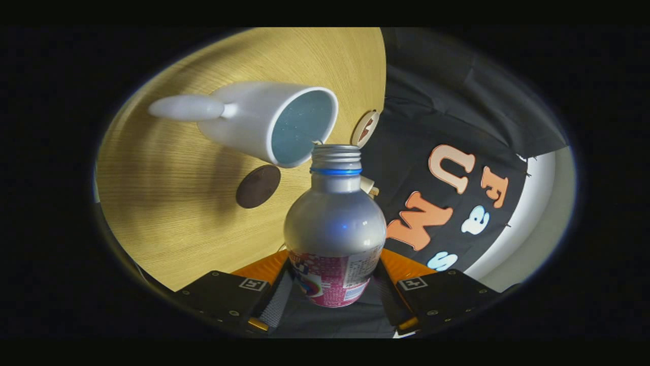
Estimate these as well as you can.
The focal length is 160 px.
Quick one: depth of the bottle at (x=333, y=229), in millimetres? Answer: about 87 mm
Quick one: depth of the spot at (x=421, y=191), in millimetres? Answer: about 763 mm
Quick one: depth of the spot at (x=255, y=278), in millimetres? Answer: about 83 mm
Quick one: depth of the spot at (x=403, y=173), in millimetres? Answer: about 781 mm
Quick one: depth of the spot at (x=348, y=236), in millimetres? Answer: about 86 mm
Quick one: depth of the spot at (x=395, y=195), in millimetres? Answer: about 794 mm
